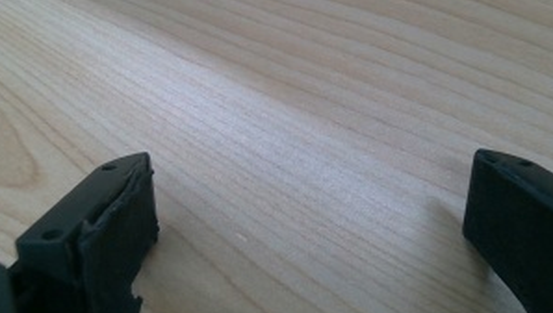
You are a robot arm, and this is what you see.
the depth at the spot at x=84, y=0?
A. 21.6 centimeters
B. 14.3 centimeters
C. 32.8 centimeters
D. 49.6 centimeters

B

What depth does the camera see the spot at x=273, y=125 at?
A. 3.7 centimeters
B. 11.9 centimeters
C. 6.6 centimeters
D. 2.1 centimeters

B

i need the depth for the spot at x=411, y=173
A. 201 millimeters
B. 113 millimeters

B

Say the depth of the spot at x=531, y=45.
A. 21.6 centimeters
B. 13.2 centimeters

B

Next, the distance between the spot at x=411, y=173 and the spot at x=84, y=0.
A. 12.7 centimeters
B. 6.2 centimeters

A

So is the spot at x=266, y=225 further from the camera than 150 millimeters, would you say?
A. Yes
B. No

B

